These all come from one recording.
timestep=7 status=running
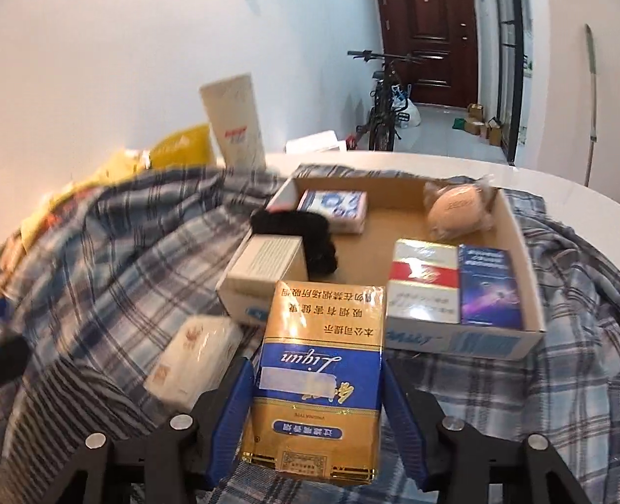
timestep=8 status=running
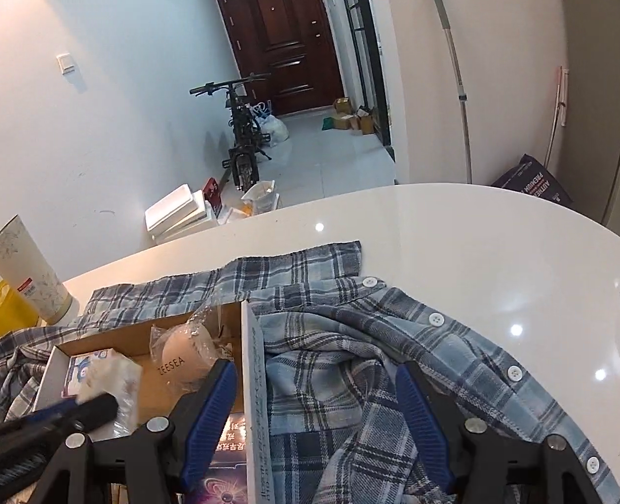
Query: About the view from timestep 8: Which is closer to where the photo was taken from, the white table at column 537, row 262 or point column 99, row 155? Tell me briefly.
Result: The white table at column 537, row 262 is closest.
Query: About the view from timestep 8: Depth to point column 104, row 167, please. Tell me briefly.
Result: Roughly 40.5 inches.
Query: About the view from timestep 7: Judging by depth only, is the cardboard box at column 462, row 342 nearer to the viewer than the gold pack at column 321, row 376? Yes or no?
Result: No
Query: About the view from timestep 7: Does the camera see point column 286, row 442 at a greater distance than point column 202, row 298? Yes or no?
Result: No
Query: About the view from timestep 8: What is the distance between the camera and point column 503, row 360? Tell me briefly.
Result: Close to 6.9 inches.
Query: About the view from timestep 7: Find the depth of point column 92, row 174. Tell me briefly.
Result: Approximately 23.7 inches.
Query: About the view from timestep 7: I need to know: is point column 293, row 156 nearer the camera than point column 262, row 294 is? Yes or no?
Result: No
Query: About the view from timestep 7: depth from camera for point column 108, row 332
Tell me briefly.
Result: Approximately 10.3 inches.
